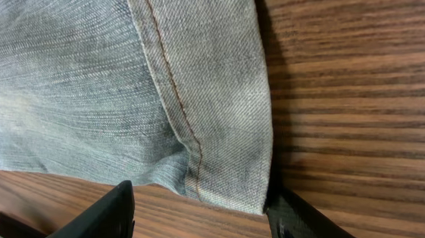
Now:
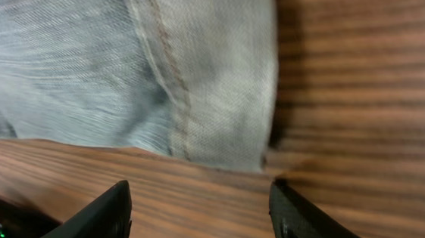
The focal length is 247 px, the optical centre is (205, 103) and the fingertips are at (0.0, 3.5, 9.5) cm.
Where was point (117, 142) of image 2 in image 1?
[139, 181]
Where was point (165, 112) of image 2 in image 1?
[181, 157]
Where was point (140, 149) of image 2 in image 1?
[159, 186]
